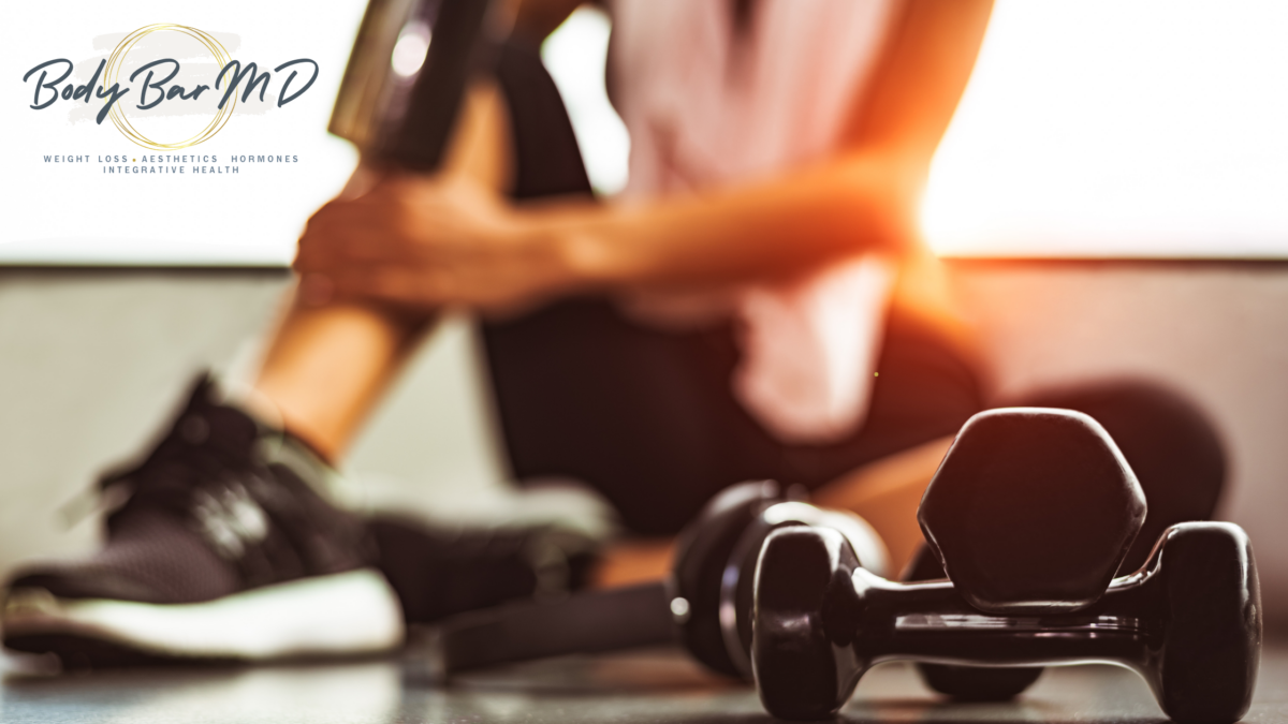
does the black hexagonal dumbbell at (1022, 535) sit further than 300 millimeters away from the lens Yes.
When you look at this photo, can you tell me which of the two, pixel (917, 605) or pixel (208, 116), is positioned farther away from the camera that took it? Pixel (208, 116).
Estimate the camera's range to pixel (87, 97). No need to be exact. Approximately 760 millimeters.
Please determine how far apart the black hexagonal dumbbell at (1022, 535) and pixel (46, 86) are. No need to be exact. Approximately 530 millimeters.
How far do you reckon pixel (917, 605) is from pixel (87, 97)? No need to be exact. Approximately 477 millimeters.
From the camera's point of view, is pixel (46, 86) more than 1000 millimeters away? No.
